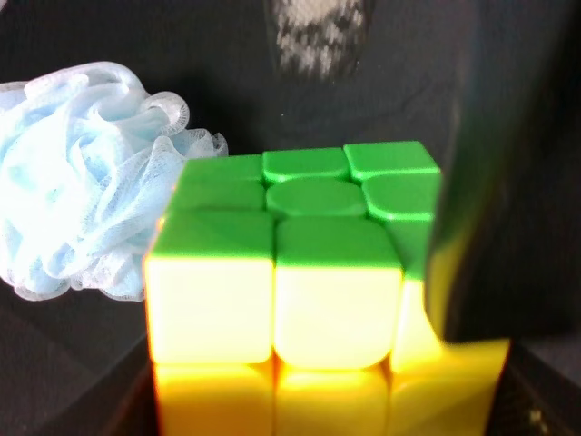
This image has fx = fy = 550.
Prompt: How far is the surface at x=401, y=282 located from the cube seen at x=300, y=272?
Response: Estimated: 1.4 cm.

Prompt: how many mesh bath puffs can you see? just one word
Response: one

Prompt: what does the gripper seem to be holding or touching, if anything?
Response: it seems to be touching a stickerless puzzle cube with green on top.

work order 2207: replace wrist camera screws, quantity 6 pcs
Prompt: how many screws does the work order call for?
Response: 6 pcs

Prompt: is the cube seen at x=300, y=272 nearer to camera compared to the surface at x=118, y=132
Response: Yes

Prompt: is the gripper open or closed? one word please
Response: open

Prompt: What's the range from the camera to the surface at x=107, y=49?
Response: Somewhere near 37.4 cm.

